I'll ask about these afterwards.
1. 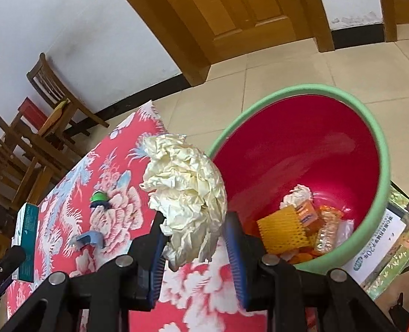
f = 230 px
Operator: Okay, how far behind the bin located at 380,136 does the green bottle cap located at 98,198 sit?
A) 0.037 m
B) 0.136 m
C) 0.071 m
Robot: B
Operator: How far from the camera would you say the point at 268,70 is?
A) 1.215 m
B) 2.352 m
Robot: A
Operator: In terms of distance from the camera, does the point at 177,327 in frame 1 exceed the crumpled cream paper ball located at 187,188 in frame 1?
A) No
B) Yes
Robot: B
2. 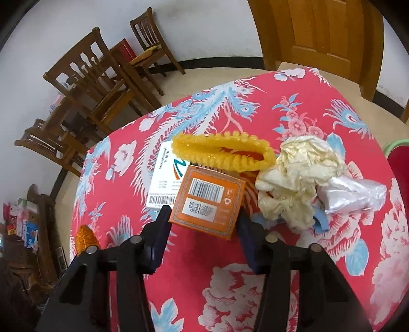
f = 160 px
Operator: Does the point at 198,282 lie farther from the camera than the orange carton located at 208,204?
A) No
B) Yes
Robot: B
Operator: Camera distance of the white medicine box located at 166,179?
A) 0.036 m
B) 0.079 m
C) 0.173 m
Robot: C
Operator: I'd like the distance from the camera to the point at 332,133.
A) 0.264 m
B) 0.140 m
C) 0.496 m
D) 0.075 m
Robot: B
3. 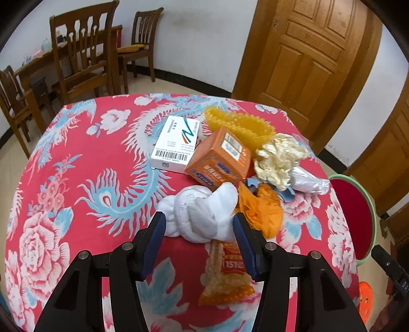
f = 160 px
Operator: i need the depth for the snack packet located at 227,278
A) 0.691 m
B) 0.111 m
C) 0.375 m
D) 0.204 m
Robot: B
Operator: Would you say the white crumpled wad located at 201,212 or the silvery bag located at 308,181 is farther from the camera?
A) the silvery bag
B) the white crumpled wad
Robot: A
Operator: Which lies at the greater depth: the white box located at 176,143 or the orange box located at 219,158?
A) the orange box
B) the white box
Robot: B
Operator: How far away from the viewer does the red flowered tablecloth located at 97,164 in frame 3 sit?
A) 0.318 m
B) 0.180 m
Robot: B
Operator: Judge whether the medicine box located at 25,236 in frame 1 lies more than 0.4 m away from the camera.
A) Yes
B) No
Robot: B
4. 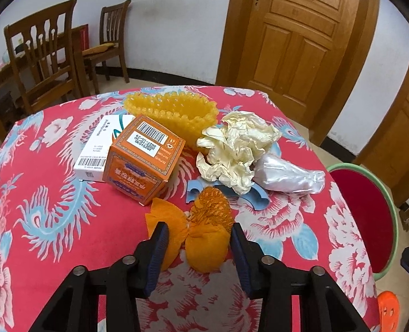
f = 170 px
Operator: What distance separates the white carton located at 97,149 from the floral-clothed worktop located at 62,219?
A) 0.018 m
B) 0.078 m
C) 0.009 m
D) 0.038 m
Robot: B
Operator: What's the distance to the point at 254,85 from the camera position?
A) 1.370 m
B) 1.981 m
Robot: A
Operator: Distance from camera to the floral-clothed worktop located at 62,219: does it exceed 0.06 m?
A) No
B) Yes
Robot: B
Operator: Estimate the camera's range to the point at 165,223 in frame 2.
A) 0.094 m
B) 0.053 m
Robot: A
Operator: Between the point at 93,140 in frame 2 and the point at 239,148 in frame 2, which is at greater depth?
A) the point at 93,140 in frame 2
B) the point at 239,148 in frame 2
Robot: A
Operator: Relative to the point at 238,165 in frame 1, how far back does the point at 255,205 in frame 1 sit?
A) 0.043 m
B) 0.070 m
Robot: B
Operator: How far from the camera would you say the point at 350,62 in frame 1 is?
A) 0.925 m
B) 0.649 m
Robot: A
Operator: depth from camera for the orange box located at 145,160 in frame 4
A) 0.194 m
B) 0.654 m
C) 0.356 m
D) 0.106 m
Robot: D
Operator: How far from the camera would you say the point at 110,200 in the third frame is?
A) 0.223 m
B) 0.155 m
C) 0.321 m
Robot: B
